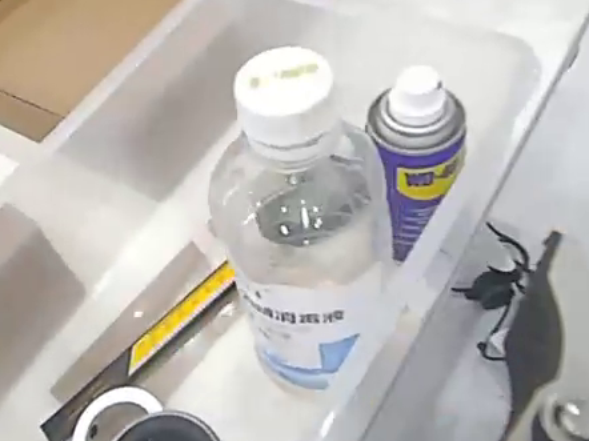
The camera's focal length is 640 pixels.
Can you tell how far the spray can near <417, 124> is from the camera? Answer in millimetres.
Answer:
About 270 mm from the camera.
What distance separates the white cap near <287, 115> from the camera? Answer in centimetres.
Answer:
I'd estimate 17.7 cm.
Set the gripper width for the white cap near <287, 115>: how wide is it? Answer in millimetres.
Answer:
Probably around 27 mm.
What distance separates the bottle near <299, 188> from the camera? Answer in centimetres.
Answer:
I'd estimate 19.8 cm.
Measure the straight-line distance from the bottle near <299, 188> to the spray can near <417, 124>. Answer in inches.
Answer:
I get 3.8 in.
